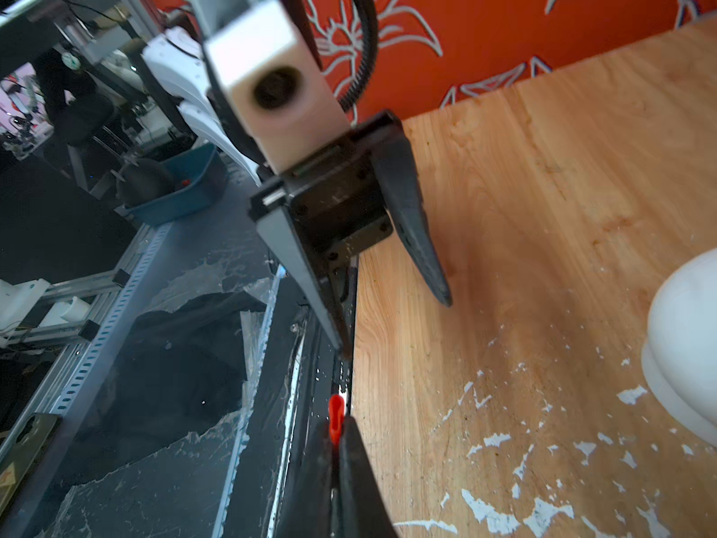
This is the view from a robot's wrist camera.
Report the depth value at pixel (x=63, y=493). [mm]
355 mm.

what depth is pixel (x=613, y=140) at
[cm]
39.6 cm.

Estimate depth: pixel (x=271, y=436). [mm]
317 mm.

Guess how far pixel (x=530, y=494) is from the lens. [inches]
9.2 in.

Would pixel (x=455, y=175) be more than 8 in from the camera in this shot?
Yes.

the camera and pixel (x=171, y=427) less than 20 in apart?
Yes.

